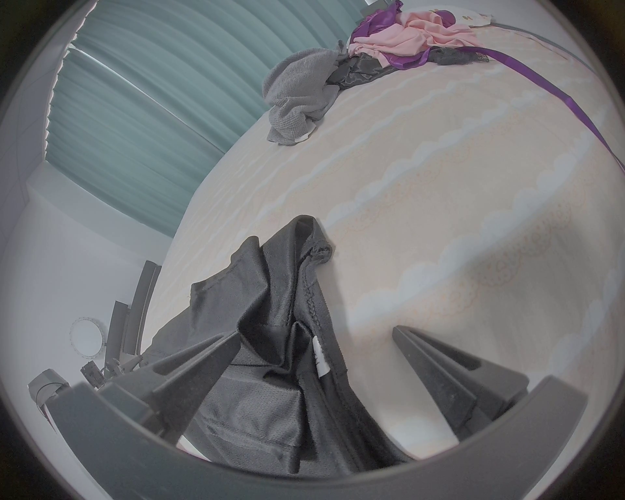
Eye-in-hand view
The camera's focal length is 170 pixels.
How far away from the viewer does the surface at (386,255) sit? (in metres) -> 0.097m.
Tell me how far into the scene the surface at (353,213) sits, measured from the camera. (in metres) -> 0.124m.
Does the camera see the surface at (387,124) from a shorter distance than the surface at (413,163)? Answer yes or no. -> No.
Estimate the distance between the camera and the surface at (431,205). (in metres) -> 0.089m.
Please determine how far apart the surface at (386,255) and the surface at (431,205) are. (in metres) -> 0.043m.
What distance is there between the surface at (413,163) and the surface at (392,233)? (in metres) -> 0.062m.
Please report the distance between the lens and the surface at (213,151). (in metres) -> 1.295m.
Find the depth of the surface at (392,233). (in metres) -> 0.100m.
